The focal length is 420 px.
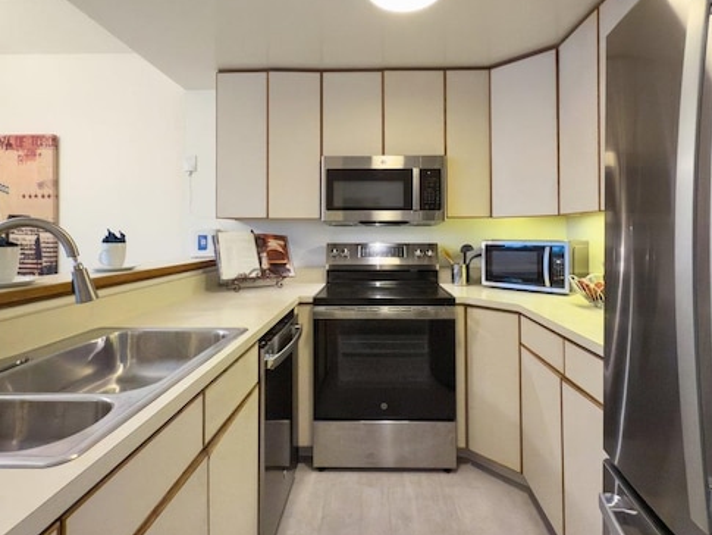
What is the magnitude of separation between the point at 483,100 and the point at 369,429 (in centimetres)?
189

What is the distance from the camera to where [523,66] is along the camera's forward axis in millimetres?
2235

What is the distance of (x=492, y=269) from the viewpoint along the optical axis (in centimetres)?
236

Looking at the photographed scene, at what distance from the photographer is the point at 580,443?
1367 mm

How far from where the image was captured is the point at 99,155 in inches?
117

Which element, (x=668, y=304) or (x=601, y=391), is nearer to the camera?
(x=668, y=304)

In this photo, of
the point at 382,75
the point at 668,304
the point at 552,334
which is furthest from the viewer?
the point at 382,75

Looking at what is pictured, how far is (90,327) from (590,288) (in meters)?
1.88

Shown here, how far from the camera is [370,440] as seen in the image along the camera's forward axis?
6.88ft

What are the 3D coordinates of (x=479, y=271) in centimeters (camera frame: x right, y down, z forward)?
(76, 2, 260)

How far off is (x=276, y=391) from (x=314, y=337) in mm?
452

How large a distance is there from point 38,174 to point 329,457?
273cm

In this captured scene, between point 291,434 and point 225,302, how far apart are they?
2.22 feet

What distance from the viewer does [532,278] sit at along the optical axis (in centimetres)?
218

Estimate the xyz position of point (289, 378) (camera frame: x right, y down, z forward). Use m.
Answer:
(-0.29, 0.49, 1.90)

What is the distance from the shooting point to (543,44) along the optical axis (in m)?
2.11

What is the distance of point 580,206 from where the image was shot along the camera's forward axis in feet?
6.31

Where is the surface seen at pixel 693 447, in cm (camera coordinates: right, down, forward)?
(47, 25, 58)

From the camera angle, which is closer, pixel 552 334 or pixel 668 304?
pixel 668 304

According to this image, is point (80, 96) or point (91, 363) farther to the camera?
point (80, 96)

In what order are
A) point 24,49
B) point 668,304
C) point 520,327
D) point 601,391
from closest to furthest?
point 668,304 < point 601,391 < point 520,327 < point 24,49

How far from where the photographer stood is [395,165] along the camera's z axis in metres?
2.32

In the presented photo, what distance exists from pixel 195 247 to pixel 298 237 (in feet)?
2.32
